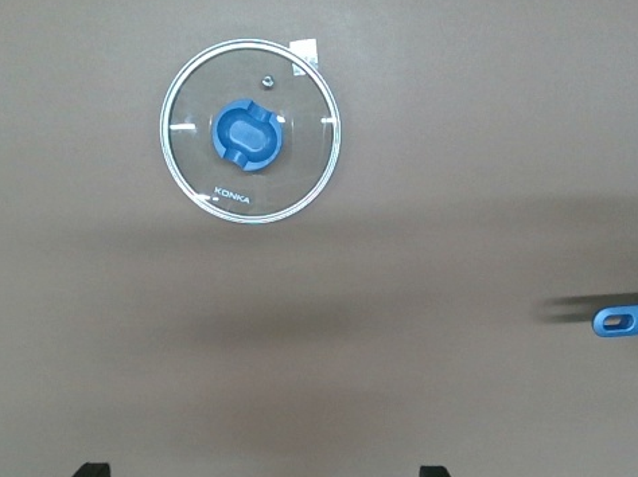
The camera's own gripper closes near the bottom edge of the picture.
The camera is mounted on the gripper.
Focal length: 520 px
[request] How far left/right must the TCP travel to sit in line with the lid (m)?
[reply] left by 0.034 meters
[request] In the direction the gripper is pointing, how far off is the lid (m)?
[reply] 0.300 meters
